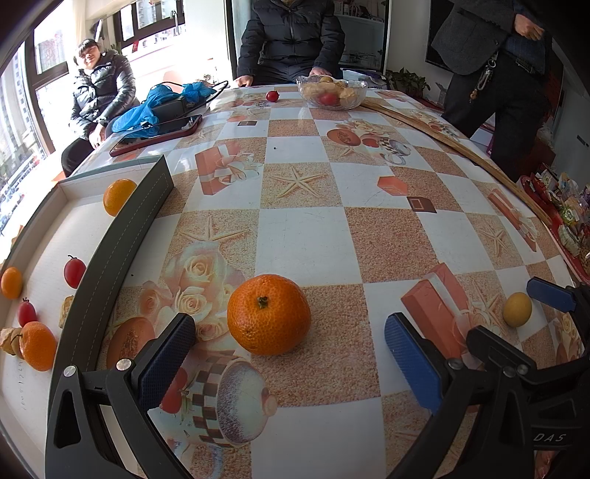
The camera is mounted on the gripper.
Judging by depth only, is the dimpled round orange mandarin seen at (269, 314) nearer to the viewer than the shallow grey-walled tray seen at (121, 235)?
yes

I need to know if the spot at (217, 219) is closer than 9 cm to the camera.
no

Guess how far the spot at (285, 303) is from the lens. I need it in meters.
About 0.090 m.

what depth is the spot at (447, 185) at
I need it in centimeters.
19.4 cm or so.

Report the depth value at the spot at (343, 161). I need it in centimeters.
Close to 20.9 cm.

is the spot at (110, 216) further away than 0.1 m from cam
yes

